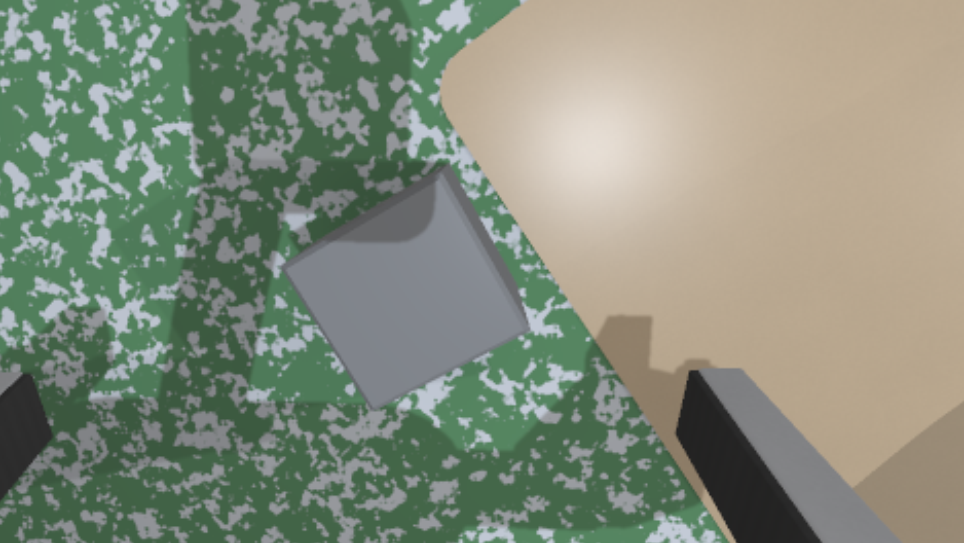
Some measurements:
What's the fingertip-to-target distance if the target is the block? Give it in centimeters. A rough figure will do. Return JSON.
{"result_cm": 2}
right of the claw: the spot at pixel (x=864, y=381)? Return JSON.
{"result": true}
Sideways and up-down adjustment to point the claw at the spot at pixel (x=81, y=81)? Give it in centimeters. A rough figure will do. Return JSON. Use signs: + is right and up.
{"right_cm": -6, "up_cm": 4}
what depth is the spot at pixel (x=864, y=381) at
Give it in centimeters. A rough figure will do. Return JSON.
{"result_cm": 12}
